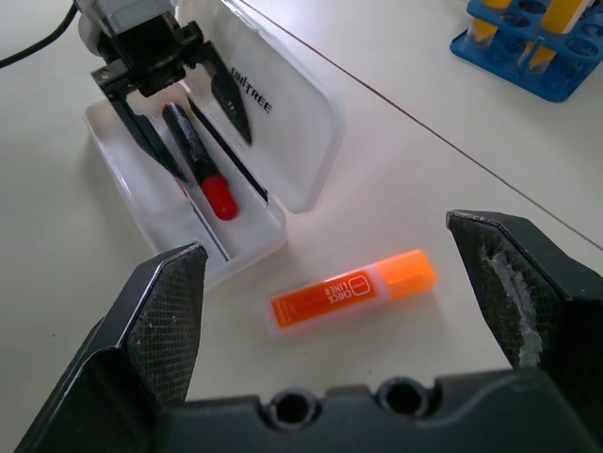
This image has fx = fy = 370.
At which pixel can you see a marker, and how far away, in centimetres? (197,161), 27.2 cm
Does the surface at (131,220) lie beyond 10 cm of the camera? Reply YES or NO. YES
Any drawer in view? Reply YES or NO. NO
